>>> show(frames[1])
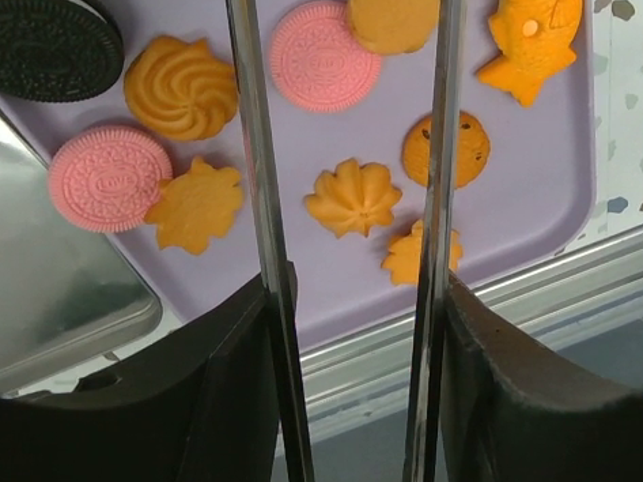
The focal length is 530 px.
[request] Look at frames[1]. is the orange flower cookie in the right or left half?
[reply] left
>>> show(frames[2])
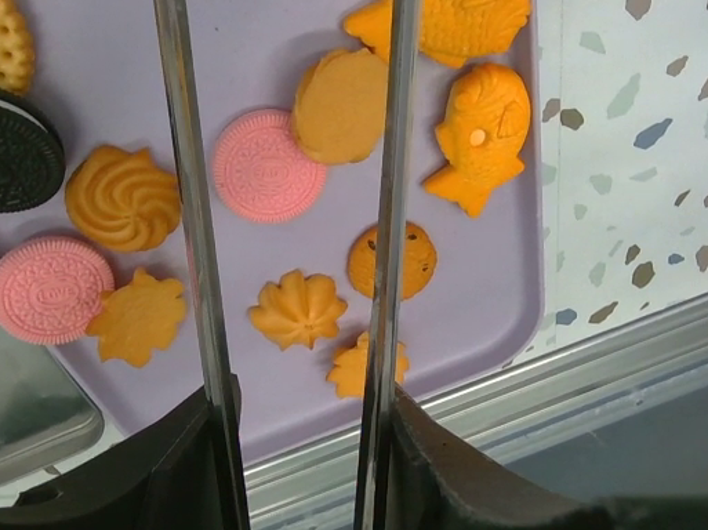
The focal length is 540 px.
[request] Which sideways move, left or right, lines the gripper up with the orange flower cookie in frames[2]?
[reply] left
